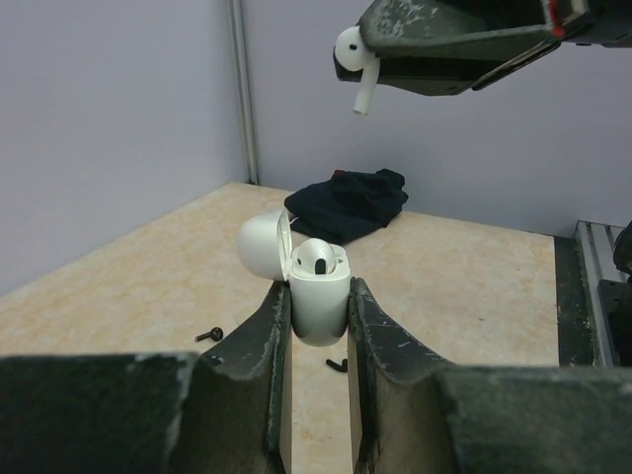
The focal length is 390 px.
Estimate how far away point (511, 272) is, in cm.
57.5
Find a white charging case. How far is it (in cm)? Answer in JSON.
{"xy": [264, 237], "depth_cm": 12.2}
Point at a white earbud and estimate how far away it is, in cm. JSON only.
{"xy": [352, 53], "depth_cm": 14.5}
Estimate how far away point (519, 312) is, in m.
0.491
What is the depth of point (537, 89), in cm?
64.5
